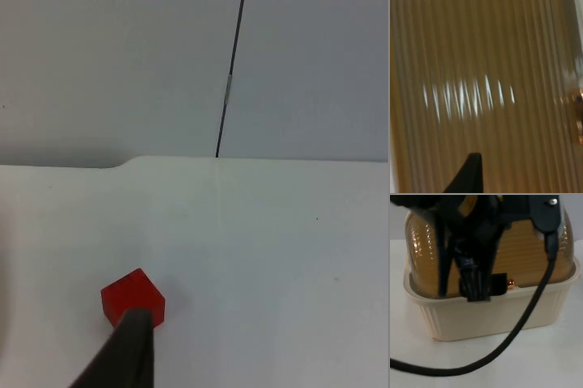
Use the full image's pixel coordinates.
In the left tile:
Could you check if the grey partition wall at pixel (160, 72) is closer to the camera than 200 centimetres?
Yes
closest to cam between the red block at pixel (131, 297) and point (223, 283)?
The red block at pixel (131, 297)
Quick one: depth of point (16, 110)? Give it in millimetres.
653 millimetres
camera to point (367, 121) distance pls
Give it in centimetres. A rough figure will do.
69 centimetres
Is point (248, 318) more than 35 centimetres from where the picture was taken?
Yes
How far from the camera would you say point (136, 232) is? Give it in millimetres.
628 millimetres
